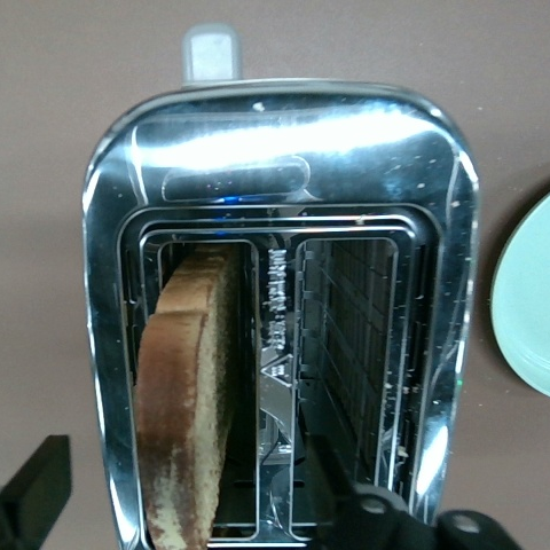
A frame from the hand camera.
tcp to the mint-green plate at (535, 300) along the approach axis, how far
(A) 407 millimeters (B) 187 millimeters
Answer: (B)
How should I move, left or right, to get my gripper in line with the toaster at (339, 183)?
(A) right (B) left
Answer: (A)
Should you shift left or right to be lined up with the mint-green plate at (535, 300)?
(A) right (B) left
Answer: (A)
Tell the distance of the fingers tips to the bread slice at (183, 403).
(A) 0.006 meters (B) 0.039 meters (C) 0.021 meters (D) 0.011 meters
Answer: (B)
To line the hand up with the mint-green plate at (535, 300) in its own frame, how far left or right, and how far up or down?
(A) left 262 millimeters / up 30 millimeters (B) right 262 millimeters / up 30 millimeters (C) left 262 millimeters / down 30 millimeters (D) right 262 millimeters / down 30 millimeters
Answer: (B)
